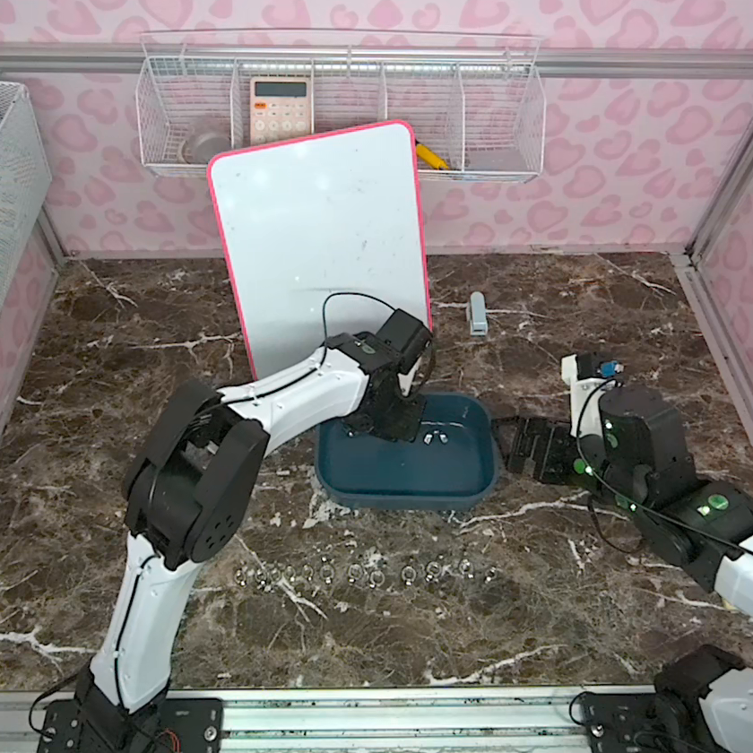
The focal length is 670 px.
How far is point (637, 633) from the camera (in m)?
0.818
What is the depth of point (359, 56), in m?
0.959
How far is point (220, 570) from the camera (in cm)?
87.0
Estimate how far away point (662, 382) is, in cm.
105.1
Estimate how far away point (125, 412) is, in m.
1.028
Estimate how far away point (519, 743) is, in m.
0.747
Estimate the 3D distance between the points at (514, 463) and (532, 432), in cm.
4.0
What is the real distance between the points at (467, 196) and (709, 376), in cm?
48.6
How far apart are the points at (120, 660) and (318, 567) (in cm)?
30.4
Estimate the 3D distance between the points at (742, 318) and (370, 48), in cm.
78.4
